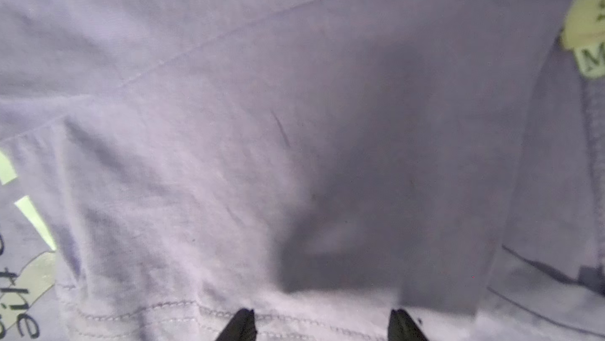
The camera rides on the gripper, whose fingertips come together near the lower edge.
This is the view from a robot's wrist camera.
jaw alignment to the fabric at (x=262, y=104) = left: 19 millimetres, up: 61 millimetres
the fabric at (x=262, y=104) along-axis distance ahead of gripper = 32 millimetres
